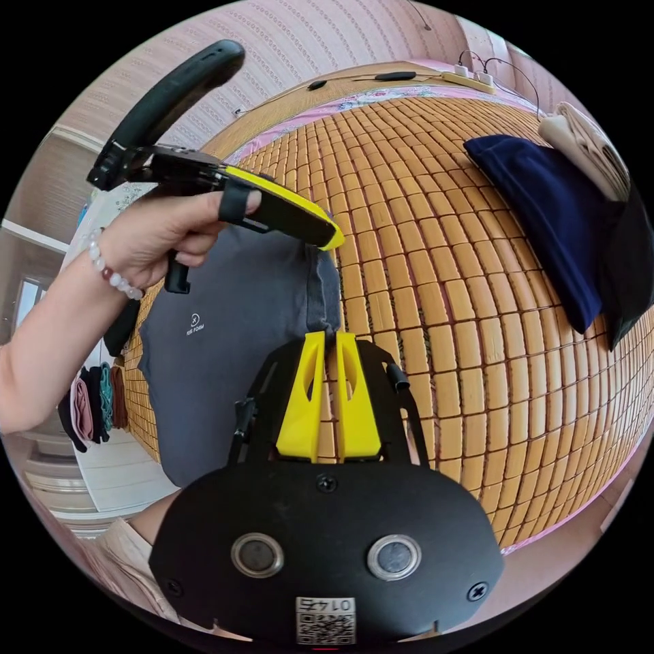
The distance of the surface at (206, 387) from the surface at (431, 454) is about 13.9 in.
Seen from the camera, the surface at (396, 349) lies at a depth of 7.3 in.
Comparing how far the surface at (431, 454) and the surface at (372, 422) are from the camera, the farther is the surface at (431, 454).
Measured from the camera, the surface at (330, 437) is 7.8 in away.
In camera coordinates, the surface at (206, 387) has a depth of 11.7 in.
